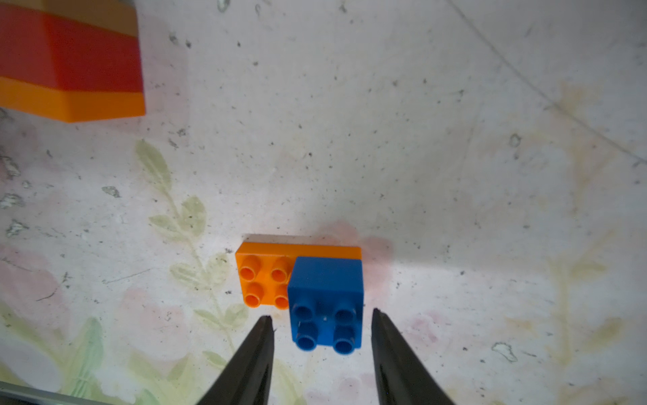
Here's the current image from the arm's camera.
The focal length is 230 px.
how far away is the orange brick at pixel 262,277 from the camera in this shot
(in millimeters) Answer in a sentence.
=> The orange brick at pixel 262,277 lies at roughly 116 millimeters from the camera.
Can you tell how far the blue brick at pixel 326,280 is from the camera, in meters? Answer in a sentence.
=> The depth of the blue brick at pixel 326,280 is 0.096 meters.
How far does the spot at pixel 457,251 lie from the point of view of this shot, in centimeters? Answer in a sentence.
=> The distance from the camera to the spot at pixel 457,251 is 11.1 centimeters.
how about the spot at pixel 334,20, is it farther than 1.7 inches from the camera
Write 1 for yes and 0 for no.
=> 1
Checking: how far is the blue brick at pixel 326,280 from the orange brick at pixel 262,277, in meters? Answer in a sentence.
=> Between the blue brick at pixel 326,280 and the orange brick at pixel 262,277, the distance is 0.038 meters.
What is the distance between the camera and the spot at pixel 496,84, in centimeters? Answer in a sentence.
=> The spot at pixel 496,84 has a depth from the camera of 8.4 centimeters.
